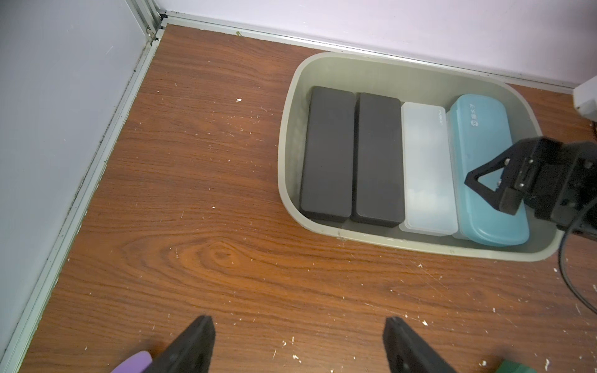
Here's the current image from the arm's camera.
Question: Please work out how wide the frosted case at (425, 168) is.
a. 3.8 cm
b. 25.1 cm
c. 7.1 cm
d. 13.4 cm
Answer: c.

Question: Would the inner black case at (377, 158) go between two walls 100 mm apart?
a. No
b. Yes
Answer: b.

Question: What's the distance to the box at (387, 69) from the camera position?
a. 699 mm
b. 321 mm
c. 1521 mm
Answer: b.

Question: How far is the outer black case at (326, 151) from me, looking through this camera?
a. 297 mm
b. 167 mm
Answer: a.

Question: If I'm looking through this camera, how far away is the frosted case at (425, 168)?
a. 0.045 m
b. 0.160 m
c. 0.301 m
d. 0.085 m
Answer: c.

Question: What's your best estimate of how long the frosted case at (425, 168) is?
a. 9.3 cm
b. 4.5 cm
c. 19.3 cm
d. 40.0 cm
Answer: c.

